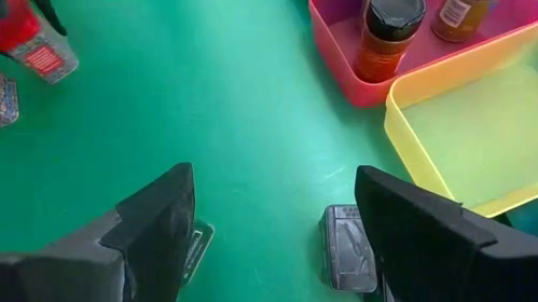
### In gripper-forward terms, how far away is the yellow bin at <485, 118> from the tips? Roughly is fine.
0.23 m.

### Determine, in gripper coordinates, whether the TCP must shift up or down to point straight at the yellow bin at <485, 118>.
Down.

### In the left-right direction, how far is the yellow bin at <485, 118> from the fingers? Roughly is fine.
Right 0.23 m.

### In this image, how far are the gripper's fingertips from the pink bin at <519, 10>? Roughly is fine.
0.36 m.

